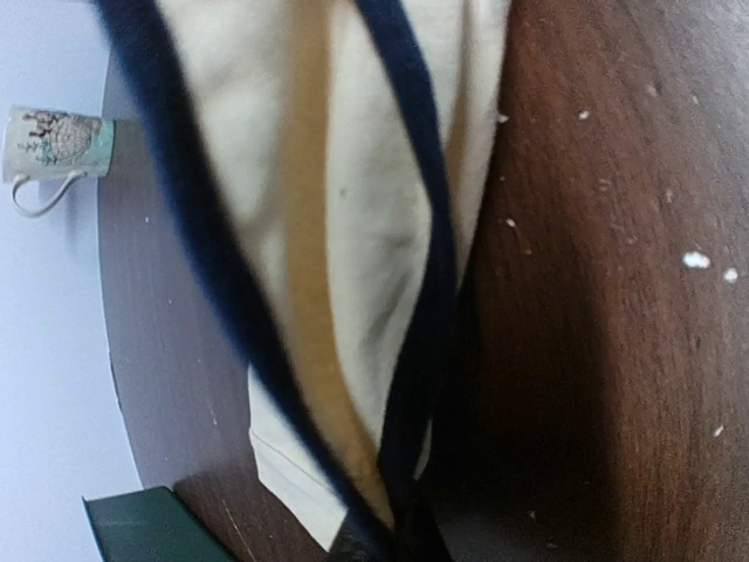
Q: Operator check: the green divided organizer box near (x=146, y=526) left or right of TCP?
A: left
Q: how much further forward from the gripper tips to the green divided organizer box
Give it in millimetres. Digits only.
A: 63
Q: Would the jaws have to travel up or down in the wrist-cam image to be aimed directly at the green divided organizer box?
A: down
